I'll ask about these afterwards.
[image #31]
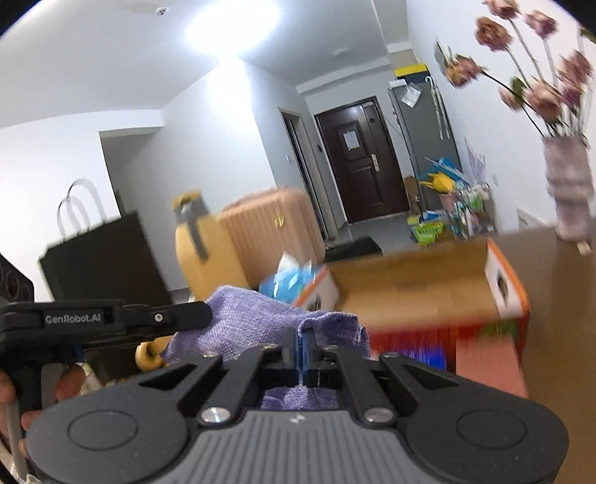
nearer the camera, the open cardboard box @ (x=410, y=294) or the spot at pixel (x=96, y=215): the open cardboard box @ (x=410, y=294)
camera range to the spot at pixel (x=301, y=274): 2 feet
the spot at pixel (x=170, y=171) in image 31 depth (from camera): 11 feet
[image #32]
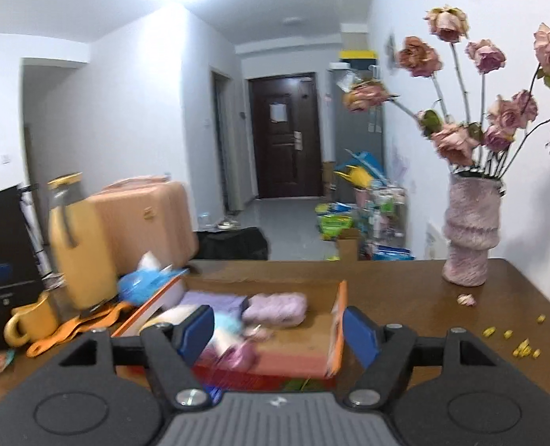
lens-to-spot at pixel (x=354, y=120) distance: 9 feet
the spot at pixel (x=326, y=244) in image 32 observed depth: 10 feet
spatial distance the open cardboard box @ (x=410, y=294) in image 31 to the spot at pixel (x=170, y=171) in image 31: 12 feet
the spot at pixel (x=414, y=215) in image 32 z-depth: 6 feet
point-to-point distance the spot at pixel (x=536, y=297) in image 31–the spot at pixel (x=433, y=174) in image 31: 8 feet
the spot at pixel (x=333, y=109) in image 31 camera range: 14 feet
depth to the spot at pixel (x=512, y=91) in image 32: 2 feet
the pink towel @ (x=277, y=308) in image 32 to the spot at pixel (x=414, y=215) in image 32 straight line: 5 feet
